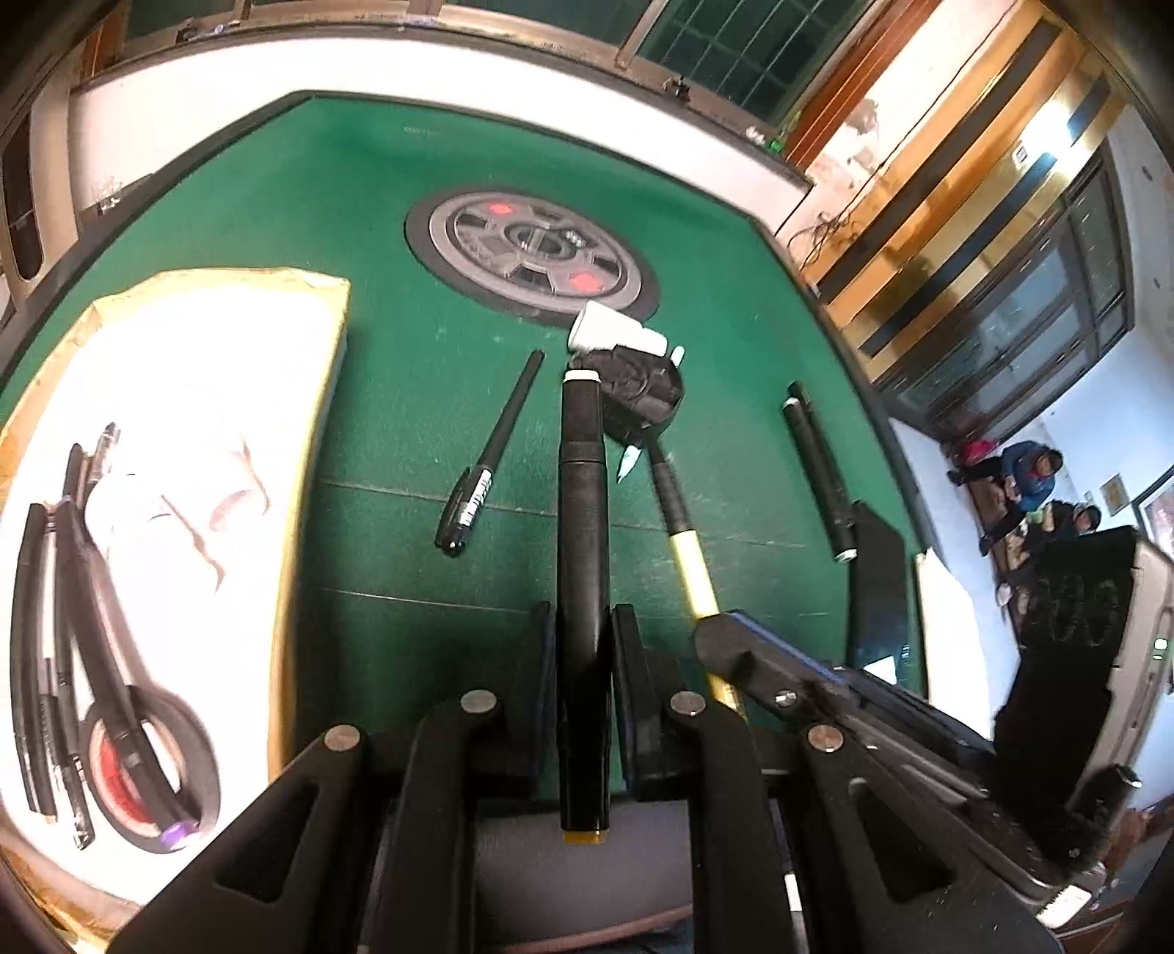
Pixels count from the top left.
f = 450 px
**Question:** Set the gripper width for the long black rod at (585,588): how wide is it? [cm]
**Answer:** Somewhere near 1.3 cm.

